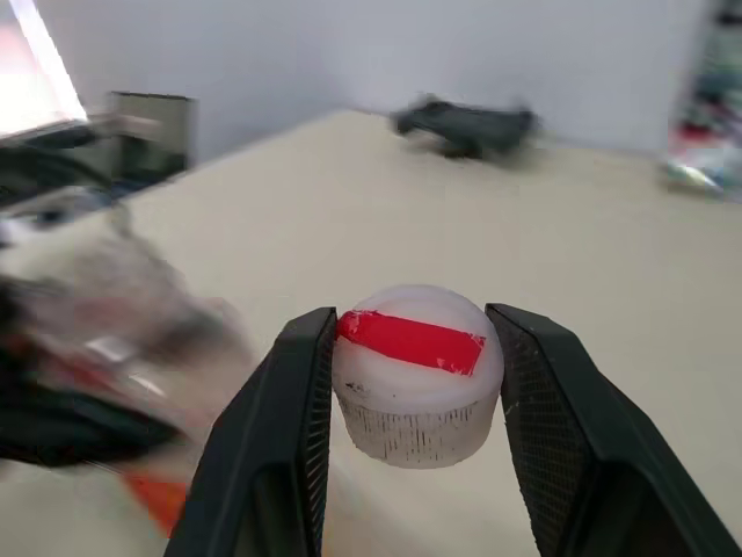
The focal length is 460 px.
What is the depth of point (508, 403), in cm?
8.4
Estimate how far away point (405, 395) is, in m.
0.08
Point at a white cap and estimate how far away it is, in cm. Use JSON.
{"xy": [417, 371], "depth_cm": 8.1}
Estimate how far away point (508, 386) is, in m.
0.08
